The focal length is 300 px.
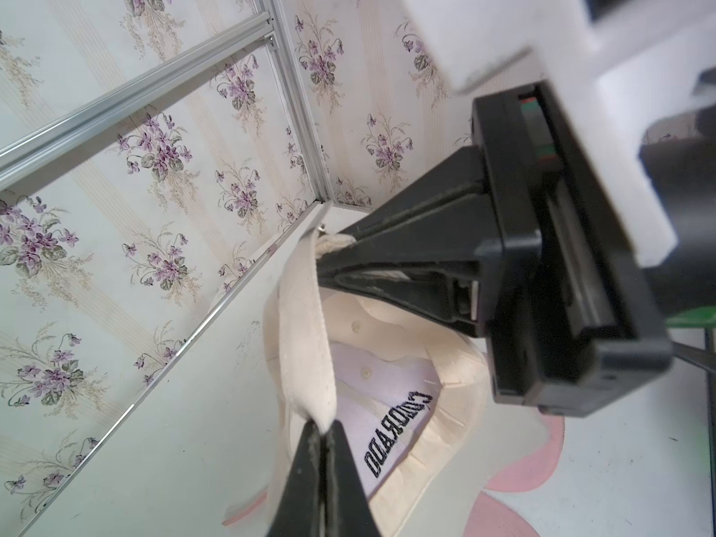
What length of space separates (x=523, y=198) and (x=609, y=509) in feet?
1.325

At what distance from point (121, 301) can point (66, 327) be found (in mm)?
82

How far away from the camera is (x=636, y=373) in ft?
0.254

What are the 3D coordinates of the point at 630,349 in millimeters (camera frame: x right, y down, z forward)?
(61, 17, 76)

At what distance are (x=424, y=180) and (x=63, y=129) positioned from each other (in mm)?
484

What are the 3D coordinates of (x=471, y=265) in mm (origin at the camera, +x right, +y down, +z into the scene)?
(37, -1, 104)

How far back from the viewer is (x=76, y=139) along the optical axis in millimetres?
359

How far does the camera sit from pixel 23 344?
390mm

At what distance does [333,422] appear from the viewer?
0.090 meters

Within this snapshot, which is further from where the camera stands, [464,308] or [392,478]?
[392,478]

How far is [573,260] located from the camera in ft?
0.297

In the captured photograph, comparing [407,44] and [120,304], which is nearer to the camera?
[120,304]

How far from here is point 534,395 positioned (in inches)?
4.15

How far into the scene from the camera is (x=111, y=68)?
408 mm

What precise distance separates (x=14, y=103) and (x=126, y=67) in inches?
6.03

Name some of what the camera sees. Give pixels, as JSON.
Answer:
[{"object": "cream cap", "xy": [449, 385]}]

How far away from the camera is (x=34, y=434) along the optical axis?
0.417 meters

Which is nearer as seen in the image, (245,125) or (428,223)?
(428,223)
